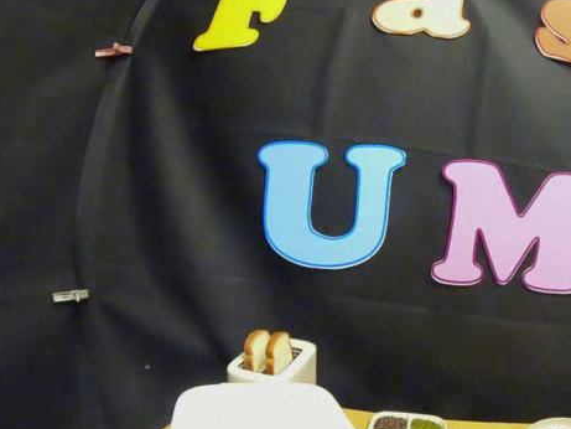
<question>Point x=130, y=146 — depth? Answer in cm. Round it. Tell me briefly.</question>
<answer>In camera coordinates, point x=130, y=146 has a depth of 104 cm.</answer>
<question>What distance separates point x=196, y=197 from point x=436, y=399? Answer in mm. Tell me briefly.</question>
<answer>Point x=196, y=197 and point x=436, y=399 sit about 795 mm from each other.</answer>
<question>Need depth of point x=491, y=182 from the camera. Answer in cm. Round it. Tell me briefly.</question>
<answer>From the lens, point x=491, y=182 is about 76 cm away.</answer>
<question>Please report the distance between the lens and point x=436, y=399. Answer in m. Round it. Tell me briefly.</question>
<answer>From where the picture was taken, point x=436, y=399 is about 0.77 m away.</answer>
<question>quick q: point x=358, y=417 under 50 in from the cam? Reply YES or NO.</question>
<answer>YES.</answer>
